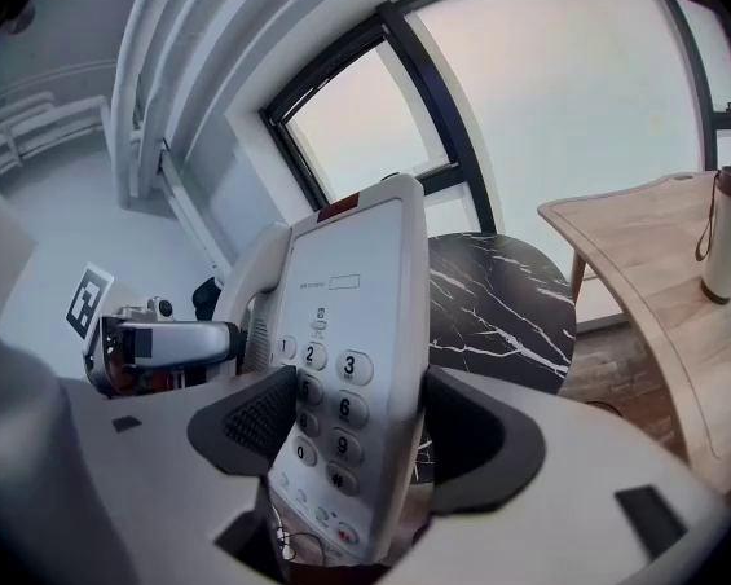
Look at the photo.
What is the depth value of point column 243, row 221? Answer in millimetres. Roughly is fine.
1159 millimetres
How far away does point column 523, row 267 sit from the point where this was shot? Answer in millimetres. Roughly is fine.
390 millimetres
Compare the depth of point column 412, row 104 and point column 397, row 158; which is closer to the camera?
Point column 412, row 104
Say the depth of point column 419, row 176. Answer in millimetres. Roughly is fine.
900 millimetres
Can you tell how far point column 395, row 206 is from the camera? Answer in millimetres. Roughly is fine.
89 millimetres
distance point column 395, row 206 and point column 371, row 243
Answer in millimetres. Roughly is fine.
22 millimetres
